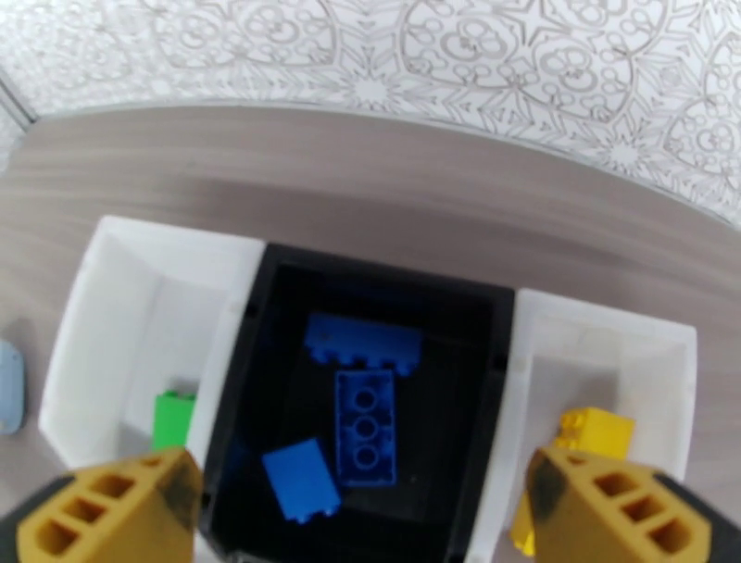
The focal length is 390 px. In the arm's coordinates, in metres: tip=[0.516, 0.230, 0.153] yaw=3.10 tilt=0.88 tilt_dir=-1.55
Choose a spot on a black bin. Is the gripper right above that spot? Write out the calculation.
Black bin: pixel (478, 389)
Where the gripper would land: (388, 455)
Offset right in the image: about 0.042 m
Offset up in the image: about 0.030 m
Image right, in the arm's axes = (cos(yaw), sin(yaw)) = (cos(3.10), sin(3.10)) = (-0.999, 0.042)
Image up, in the arm's axes = (-sin(yaw), cos(yaw)) = (-0.042, -0.999)
Move = offset right * image right + offset up * image up = 0.042 * (-0.999, 0.042) + 0.030 * (-0.042, -0.999) = (-0.043, -0.028) m
New position = tip + move = (0.516, 0.230) + (-0.043, -0.028) = (0.473, 0.202) m
Distance to move = sqrt((-0.043)^2 + (-0.028)^2) = 0.051 m
Lined up (within 0.02 m)? 0.051 >= 0.02, so no
